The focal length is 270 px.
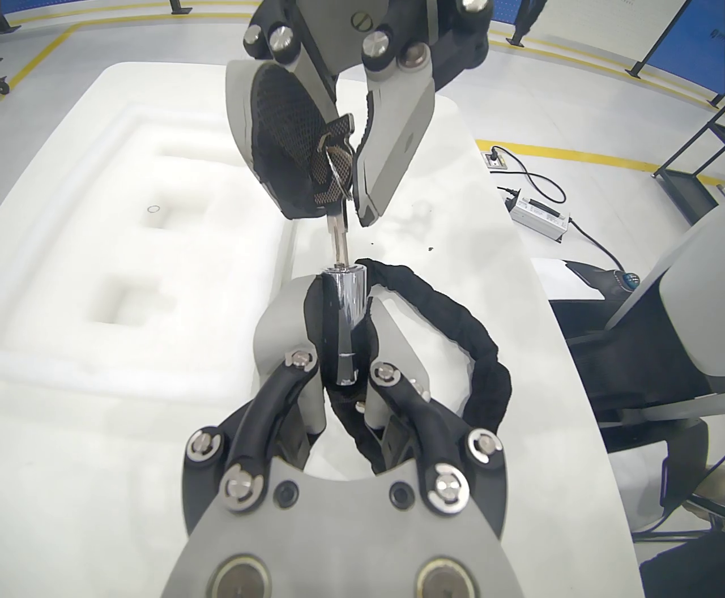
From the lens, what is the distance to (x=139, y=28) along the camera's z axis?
1.76m

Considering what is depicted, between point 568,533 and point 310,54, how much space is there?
0.34 metres

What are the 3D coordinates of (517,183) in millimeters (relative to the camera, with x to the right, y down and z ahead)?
(872, -617, 1348)

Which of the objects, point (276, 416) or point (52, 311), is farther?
point (52, 311)

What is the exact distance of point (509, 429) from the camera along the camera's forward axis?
0.22 metres

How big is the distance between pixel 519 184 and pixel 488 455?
166.2 centimetres

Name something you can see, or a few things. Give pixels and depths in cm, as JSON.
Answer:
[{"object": "key", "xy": [340, 243], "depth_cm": 10.5}, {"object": "keyhole", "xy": [342, 267], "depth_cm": 10.4}, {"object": "lock", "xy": [349, 326], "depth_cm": 10.4}]

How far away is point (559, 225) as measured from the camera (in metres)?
1.13

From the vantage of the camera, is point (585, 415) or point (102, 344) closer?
point (102, 344)

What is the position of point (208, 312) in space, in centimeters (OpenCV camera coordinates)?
(-10.1, 0.7, 19.6)

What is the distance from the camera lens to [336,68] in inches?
4.39

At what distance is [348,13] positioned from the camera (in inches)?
3.63

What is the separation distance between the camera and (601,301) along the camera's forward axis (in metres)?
0.55

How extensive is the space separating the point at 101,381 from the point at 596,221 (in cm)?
189.1

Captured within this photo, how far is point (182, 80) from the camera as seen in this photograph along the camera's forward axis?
15.08 inches

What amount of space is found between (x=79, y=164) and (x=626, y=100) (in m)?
3.82

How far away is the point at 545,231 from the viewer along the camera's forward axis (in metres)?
1.16

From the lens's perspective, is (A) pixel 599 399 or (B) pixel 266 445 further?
(A) pixel 599 399
